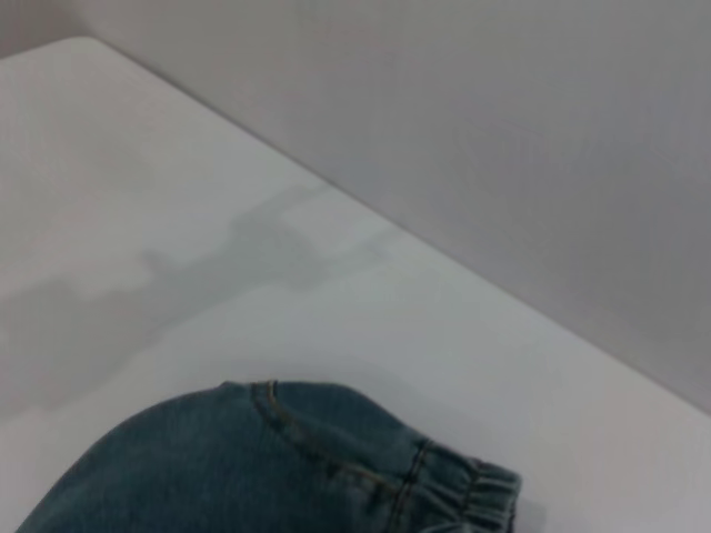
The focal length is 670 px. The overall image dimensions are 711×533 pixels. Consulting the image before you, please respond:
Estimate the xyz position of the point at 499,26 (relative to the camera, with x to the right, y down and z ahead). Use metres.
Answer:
(0.063, -0.111, 0.311)

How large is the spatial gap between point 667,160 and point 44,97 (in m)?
0.532

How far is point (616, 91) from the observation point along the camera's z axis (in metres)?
0.286

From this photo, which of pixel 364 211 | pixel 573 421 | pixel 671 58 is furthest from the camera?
pixel 364 211

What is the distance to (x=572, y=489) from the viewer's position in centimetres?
31.9

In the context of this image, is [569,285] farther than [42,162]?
No

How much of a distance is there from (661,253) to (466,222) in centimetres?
12.2

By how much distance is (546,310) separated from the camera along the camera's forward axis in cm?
39.7

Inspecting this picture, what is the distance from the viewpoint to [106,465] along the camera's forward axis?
0.960ft

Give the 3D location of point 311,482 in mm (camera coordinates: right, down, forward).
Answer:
(-22, 92, 290)

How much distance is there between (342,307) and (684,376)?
0.622 feet

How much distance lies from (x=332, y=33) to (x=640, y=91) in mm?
194

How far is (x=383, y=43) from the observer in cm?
37.5

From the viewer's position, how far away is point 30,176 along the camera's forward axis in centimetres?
51.6

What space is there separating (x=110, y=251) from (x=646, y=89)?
0.337 metres

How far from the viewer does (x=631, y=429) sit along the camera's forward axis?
13.50 inches

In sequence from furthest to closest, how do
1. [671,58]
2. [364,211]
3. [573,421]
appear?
1. [364,211]
2. [573,421]
3. [671,58]

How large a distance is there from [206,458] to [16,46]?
0.664 metres

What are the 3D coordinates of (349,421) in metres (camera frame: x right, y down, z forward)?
(-0.006, 0.070, 0.307)

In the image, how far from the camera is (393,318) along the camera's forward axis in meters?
0.401

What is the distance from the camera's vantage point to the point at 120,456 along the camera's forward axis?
0.295m

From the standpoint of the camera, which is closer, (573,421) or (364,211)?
(573,421)

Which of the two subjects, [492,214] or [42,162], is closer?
[492,214]
